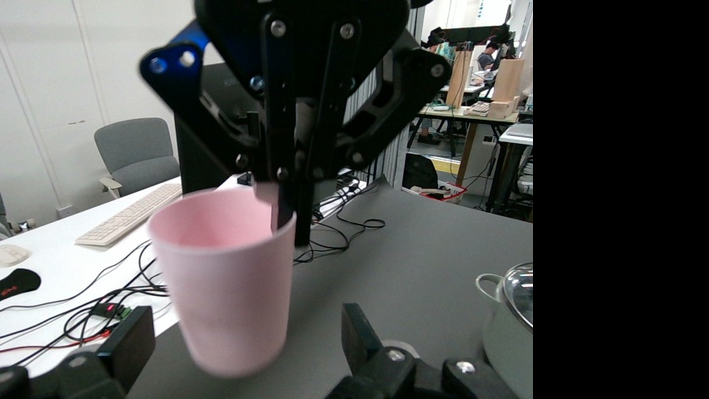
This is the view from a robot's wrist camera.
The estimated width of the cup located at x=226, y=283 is 7.0cm.
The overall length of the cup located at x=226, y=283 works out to 11.8cm.
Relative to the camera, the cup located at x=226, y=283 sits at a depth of 16.1cm.
